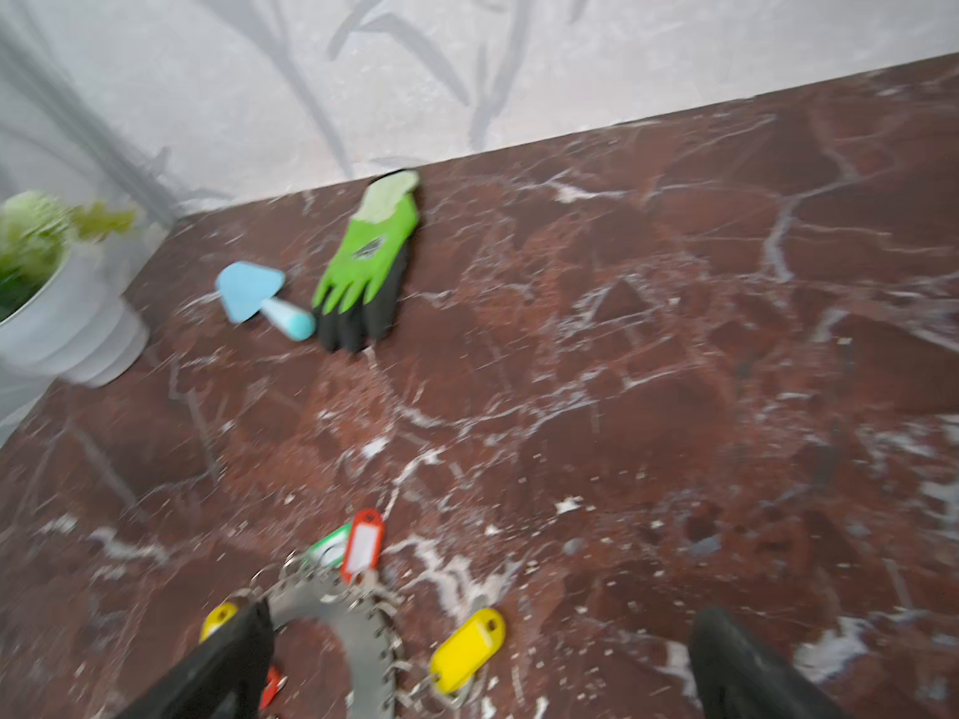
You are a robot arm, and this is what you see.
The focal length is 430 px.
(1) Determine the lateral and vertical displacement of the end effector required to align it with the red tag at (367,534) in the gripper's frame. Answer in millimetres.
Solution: Left: 72 millimetres, then down: 134 millimetres
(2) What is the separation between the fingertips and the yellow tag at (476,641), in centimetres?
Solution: Approximately 16.0 centimetres
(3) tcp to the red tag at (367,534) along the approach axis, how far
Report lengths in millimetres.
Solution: Approximately 158 millimetres
